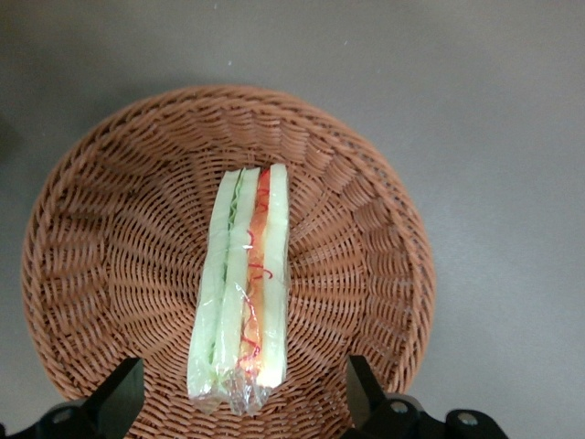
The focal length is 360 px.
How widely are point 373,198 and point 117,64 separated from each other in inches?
8.77

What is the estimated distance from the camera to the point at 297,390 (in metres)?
0.302

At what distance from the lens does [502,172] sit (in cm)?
28.2

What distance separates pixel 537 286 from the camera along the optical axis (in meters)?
0.295

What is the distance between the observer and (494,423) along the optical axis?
0.094 metres

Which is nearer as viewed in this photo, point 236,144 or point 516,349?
point 236,144

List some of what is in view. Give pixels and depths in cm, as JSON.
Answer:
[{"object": "basket", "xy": [81, 273], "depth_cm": 27.6}]

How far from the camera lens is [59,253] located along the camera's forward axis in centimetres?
25.9

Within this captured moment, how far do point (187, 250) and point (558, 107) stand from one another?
31.1 cm

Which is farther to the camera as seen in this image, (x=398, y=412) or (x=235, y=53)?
(x=235, y=53)

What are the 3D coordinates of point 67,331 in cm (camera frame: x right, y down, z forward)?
(-17.4, 8.2, 26.9)

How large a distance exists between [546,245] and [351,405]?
245 mm

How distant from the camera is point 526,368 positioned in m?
0.306

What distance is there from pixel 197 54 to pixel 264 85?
0.057 metres

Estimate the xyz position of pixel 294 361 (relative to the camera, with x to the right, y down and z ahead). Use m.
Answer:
(0.000, 0.115, 0.296)

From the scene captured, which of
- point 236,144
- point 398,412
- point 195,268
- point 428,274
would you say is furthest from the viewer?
point 195,268

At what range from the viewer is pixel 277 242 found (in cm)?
21.4

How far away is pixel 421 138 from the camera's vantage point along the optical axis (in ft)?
0.916
